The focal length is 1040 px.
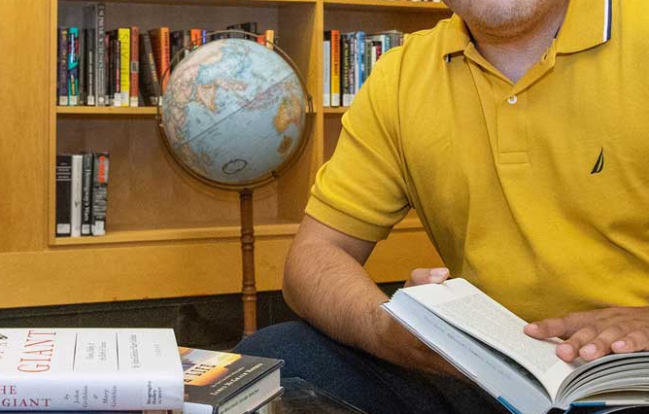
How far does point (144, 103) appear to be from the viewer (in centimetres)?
363

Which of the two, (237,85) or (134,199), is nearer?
(237,85)

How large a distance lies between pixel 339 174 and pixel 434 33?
30cm

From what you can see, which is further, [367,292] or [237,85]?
[237,85]

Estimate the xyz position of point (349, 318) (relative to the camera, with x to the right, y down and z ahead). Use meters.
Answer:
(0.04, 0.16, 1.50)

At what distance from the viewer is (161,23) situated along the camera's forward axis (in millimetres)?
3893

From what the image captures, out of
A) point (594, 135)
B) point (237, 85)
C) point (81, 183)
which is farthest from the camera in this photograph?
point (81, 183)

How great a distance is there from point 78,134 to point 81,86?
1.09ft

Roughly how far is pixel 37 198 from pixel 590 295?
2358 millimetres

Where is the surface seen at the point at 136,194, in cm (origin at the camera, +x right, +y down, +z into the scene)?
(-69, -5, 394)

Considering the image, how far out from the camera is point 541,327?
1.15m

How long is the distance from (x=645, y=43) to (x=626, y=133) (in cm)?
14

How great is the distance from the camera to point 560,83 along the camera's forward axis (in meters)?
1.54

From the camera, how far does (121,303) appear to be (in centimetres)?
353

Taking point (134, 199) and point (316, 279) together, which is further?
point (134, 199)

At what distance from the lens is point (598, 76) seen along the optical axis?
1.51m

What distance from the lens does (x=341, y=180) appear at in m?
1.73

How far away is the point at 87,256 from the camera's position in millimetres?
3467

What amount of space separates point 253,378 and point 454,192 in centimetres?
55

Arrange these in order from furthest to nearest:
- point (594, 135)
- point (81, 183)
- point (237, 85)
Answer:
1. point (81, 183)
2. point (237, 85)
3. point (594, 135)

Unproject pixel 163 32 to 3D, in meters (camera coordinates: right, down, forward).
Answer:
(-0.55, -0.60, 3.62)

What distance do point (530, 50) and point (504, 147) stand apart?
0.61ft

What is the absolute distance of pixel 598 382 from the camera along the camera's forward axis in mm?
997
